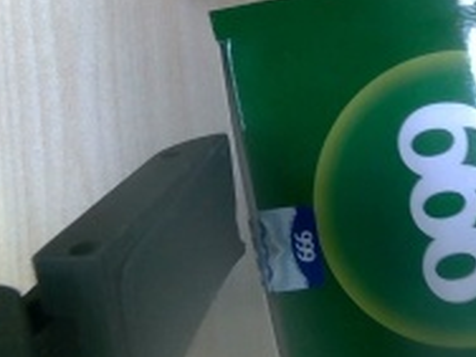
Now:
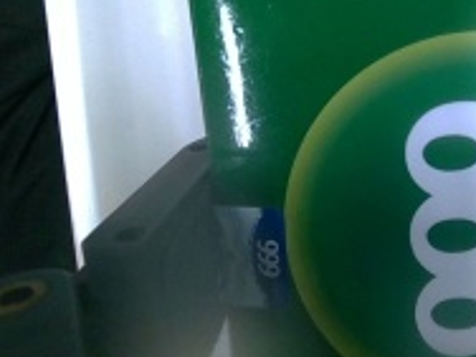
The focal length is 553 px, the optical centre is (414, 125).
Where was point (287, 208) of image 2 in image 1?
moved
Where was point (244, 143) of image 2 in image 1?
moved
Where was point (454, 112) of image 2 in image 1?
moved
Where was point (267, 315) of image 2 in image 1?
moved
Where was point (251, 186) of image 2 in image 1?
moved
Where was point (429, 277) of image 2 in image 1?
moved
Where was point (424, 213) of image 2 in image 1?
moved
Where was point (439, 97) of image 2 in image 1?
moved
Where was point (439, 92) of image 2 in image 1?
moved
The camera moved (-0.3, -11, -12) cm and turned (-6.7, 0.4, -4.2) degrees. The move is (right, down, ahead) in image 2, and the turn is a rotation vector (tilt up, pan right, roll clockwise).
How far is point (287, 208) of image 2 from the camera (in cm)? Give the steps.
In image 1: it moved, so can't triangulate
Estimated depth: about 7.9 cm
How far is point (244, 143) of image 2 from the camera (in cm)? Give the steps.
In image 1: it moved, so can't triangulate
Estimated depth: about 7.8 cm
